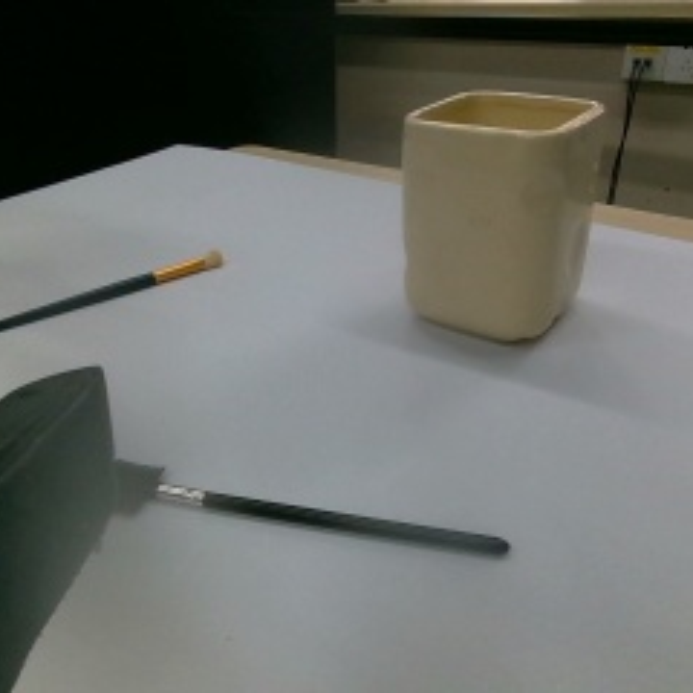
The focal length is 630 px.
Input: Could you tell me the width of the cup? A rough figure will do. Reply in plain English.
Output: About 0.10 meters, judging by the image.
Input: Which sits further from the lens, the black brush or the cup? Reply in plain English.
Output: The cup is further.
